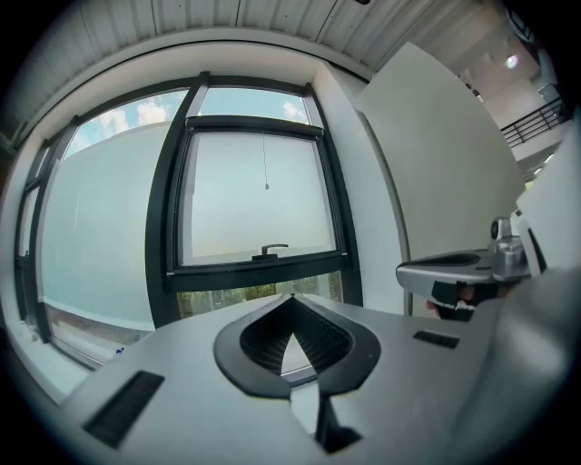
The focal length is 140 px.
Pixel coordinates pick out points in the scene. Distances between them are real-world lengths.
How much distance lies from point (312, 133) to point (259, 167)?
415 millimetres

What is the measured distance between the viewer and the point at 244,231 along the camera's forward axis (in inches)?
25.24

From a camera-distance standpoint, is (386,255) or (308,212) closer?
(386,255)

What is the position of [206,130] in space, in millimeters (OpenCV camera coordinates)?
(-461, -556, 589)

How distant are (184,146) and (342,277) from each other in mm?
1108

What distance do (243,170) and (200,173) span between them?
23.4cm

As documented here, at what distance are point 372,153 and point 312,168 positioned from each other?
38.9cm

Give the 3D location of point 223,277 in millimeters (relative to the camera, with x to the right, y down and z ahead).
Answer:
(-269, 192, 512)

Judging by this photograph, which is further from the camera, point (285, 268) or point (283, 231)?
point (283, 231)

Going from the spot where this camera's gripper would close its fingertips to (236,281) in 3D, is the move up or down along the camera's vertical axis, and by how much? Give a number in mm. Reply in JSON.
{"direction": "down", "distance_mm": 156}

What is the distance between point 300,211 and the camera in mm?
746

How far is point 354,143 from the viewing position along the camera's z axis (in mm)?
611

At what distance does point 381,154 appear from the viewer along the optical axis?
19.25 inches

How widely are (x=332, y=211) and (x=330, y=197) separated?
0.254 ft

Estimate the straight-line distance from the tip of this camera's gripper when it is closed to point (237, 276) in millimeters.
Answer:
495

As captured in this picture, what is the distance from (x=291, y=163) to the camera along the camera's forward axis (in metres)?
0.787

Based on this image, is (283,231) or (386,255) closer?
(386,255)

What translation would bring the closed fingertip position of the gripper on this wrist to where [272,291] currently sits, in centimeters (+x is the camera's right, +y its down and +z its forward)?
(-9.2, 24.8, 53.4)

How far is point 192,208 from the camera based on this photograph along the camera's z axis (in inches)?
22.72

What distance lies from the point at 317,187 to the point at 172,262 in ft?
2.746

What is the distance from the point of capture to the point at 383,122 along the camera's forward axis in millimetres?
415

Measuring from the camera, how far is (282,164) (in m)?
0.767

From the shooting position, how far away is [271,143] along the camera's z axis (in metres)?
0.772

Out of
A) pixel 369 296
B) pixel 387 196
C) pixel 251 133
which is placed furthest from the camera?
pixel 251 133

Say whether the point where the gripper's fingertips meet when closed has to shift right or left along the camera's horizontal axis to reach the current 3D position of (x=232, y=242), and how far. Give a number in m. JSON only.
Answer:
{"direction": "left", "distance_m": 0.276}

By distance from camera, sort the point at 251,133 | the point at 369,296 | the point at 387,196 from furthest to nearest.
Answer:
1. the point at 251,133
2. the point at 369,296
3. the point at 387,196

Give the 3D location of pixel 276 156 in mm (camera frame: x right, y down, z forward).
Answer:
(-81, -445, 764)
